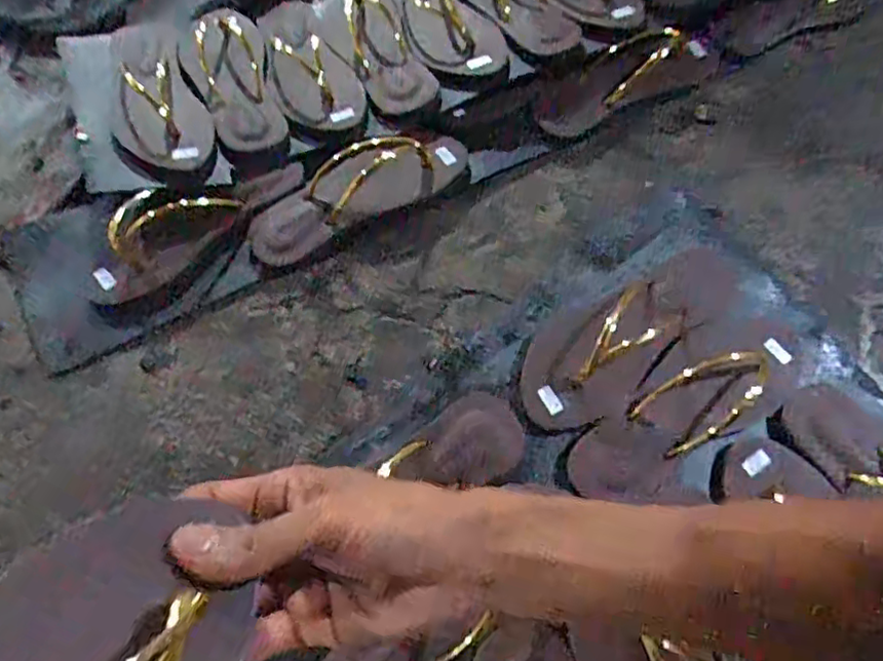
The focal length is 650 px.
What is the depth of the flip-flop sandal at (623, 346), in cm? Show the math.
Edge pixels: (519, 394), (734, 292)
Real span ≈ 21.6 cm
Apparent span = √((734 − 519)² + (394 − 292)²) = 238 px
Depth = focal length × real span / apparent span = 650 × 21.6 / 238 = 59.0 cm
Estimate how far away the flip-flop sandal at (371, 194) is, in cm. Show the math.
Edge pixels: (250, 248), (463, 144)
Real span ≈ 23.9 cm
Apparent span = √((463 − 250)² + (248 − 144)²) = 237 px
Depth = focal length × real span / apparent span = 650 × 23.9 / 237 = 65.5 cm
